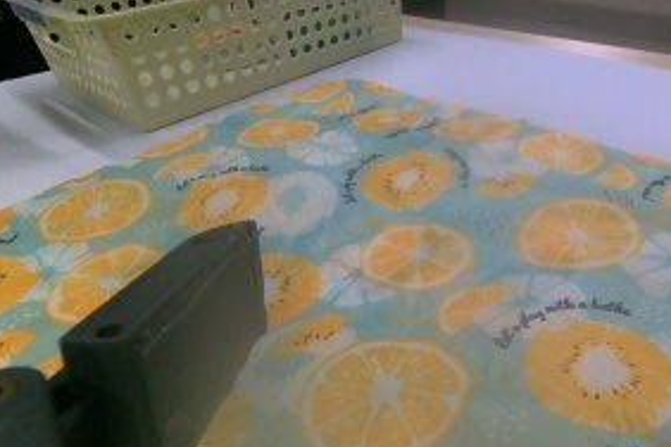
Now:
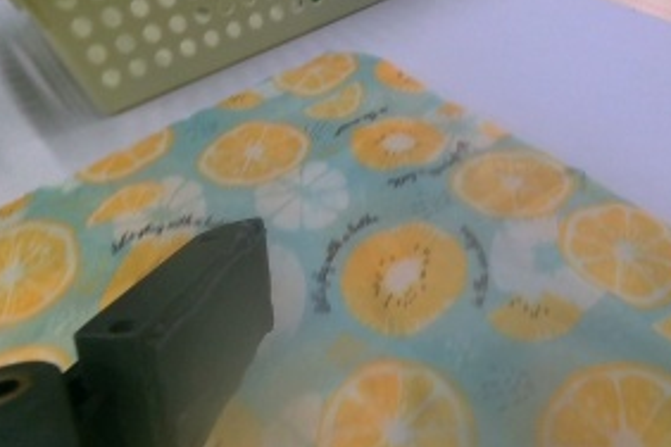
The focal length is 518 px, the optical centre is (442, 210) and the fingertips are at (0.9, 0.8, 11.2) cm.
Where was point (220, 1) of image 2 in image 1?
[238, 45]
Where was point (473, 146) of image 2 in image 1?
[444, 118]
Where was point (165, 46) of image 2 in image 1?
[195, 77]
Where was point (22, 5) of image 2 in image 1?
[98, 35]
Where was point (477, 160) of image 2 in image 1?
[448, 123]
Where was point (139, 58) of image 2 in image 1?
[175, 85]
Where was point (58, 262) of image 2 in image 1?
[134, 199]
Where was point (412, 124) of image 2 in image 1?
[396, 112]
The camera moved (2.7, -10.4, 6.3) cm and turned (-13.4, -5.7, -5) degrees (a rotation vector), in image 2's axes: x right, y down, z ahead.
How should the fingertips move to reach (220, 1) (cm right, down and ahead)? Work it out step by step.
Match in image 1: (238, 45)
Lens distortion: small
Without the rotation = (238, 45) rotated by (13.4, 5.7, 5) degrees = (298, -110)
Disparity in y = -110 - 1 = -111 px
Pixels from centre = -110 - 210 = -320 px
Depth = (focal length × move down - pixels from centre × move ahead) / disparity = (518 × (-10.4) - (-320) × 6.3) / (-111) = (-5387.2 - (-2016)) / (-111) = -3371.2 / (-111) = 30.4 cm
Right of the camera ≈ -13.2 cm
Down from the camera ≈ -12.4 cm
From the fingertips = (right, down, depth) - fingertips = (-13.2, -12.4, 30.4) - (0.9, 0.8, 11.2) = (-14.1, -13.2, 19.2) cm
Between the fingers? no
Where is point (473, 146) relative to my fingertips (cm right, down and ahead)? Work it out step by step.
Match in image 1: (444, 118)
Lens distortion: small
Without the rotation = (444, 118) rotated by (13.4, 5.7, 5) degrees = (512, -13)
Disparity in y = -13 - 146 = -159 px
Pixels from centre = -13 - 210 = -223 px
Depth = (focal length × move down - pixels from centre × move ahead) / disparity = (518 × (-10.4) - (-223) × 6.3) / (-159) = (-5387.2 - (-1404.9)) / (-159) = -3982.3 / (-159) = 25.0 cm
Right of the camera = (x - centre x) × depth / focal length = (473 - 442) × 25.0 / 518 = 1.5 cm
Down from the camera = (y - centre y) × depth / focal length = (146 - 210) × 25.0 / 518 = -3.1 cm
From the fingertips = (right, down, depth) - fingertips = (1.5, -3.1, 25.0) - (0.9, 0.8, 11.2) = (0.6, -3.9, 13.8) cm
Between the fingers? no
